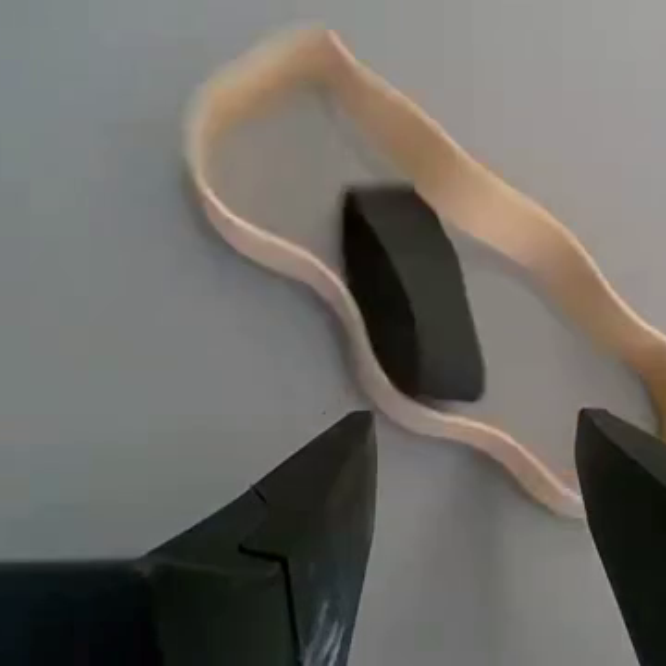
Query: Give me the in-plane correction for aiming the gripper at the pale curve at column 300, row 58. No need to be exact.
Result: 45 mm left, then 69 mm up.
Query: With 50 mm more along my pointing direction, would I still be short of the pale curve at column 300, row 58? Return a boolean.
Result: True
